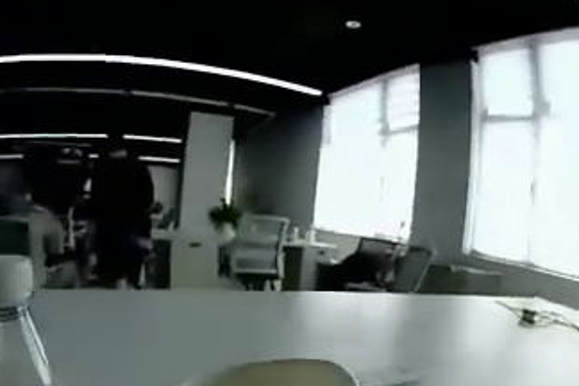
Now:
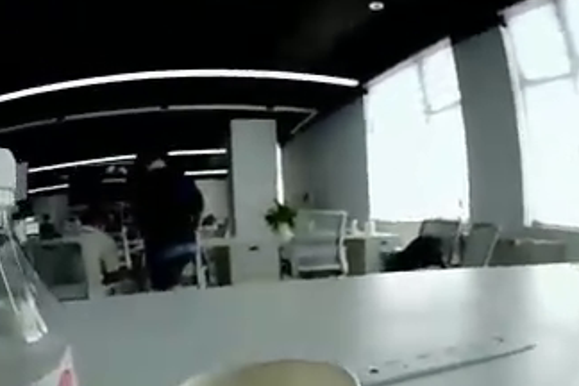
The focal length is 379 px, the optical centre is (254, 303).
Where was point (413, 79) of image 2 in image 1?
[376, 98]
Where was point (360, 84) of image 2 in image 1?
[322, 95]
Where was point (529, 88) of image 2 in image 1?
[489, 124]
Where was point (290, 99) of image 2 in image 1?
[252, 99]
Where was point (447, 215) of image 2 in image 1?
[387, 233]
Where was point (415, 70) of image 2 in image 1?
[379, 89]
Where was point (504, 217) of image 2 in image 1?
[443, 243]
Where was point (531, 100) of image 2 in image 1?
[489, 136]
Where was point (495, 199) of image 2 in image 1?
[437, 224]
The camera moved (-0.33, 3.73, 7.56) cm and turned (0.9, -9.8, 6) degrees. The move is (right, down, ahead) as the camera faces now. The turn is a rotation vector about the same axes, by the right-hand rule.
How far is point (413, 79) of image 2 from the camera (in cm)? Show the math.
Same point in image 1: (376, 98)
Lens distortion: too large to triangulate
Depth by eye ≈ 315.1 cm
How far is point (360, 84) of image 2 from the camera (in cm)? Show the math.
Same point in image 1: (322, 95)
Lens distortion: too large to triangulate
Depth by eye ≈ 397.4 cm
